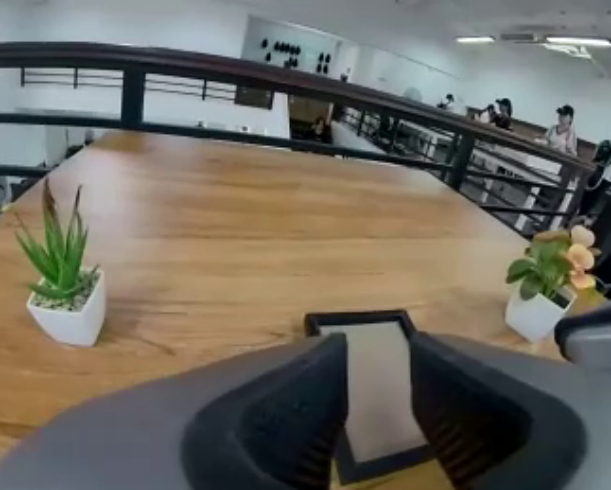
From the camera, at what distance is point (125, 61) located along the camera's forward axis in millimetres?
668

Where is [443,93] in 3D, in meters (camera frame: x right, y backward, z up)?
(2.701, -4.749, 3.052)

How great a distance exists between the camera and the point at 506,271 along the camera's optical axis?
0.424 meters

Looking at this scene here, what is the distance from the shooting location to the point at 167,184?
1.609 feet

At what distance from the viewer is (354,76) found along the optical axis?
17.066ft

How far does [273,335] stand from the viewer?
0.273 metres

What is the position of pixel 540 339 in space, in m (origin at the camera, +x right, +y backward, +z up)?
(0.279, -0.275, -0.131)

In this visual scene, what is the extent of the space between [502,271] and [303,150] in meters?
0.707

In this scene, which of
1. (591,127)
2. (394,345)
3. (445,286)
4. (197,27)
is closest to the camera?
(394,345)

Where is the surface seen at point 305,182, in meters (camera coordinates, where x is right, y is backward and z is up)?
(-0.002, -0.613, 0.134)

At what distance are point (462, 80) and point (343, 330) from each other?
6241 millimetres

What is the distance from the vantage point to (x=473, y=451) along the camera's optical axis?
0.062 metres

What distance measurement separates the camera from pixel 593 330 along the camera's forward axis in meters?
0.124

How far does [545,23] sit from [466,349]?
5.777 m

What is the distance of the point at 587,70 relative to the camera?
8.564 feet

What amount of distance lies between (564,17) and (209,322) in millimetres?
5614

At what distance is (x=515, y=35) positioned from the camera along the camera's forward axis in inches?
126.82

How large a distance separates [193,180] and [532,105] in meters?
5.714

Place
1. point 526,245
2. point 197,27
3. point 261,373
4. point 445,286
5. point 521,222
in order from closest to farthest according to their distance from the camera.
point 261,373
point 445,286
point 526,245
point 521,222
point 197,27

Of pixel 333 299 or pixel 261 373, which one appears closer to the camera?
pixel 261 373

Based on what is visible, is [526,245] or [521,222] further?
[521,222]

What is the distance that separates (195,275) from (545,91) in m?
5.844

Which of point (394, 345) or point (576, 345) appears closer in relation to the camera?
point (576, 345)
